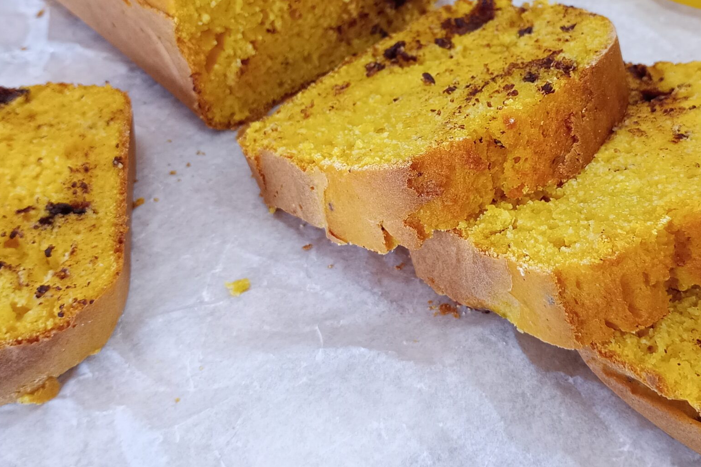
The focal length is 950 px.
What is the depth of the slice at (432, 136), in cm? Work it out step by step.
Opposite edges: (263, 199), (618, 42)
Actual span: about 10.5 cm
Apparent span = sqrt((618 - 263)^2 + (199 - 42)^2) = 388 px
Depth = focal length * actual span / apparent span = 950 * 10.5 / 388 = 25.7 cm
